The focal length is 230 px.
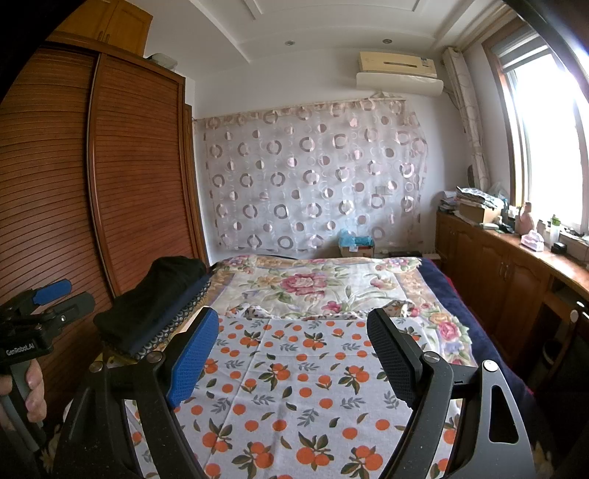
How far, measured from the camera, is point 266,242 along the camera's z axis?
212.8cm

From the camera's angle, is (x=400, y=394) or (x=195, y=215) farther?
(x=195, y=215)

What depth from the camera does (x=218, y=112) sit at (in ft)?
5.87

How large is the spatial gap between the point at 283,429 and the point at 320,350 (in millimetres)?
170

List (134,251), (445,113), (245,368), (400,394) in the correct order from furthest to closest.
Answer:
(445,113), (134,251), (245,368), (400,394)

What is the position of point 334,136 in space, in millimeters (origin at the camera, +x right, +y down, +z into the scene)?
(320, -959, 1736)

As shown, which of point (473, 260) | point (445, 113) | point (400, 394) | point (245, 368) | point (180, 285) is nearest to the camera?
point (400, 394)

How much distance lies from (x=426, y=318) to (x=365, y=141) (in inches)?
59.31

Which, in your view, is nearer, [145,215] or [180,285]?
[180,285]

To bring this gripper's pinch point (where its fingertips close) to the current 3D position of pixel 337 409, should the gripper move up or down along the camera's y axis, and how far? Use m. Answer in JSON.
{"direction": "down", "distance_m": 0.179}

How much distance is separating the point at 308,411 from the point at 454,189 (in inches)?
84.96

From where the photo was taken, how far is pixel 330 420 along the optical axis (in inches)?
9.53

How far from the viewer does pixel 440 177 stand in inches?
65.97

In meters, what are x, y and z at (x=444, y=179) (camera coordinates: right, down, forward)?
(1.321, -0.644, 1.675)

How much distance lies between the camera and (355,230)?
6.439 feet

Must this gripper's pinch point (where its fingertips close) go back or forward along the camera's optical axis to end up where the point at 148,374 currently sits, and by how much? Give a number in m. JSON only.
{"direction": "back", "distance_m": 0.068}

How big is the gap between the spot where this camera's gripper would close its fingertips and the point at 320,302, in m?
0.87

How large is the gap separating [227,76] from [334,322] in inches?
90.79

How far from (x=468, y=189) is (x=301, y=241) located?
4.899ft

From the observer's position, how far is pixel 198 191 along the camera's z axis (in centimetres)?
206.5

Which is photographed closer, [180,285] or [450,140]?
[180,285]

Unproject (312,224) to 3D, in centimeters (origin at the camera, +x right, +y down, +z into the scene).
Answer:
(14.3, -23.2, 201.0)

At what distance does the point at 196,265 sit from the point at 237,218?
5.563 feet

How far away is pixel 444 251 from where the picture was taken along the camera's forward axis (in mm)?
1658

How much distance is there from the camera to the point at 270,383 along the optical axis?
1.034 ft

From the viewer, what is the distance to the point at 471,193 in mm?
1209

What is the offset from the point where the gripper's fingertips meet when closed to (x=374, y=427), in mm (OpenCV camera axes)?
(100, 190, 90)
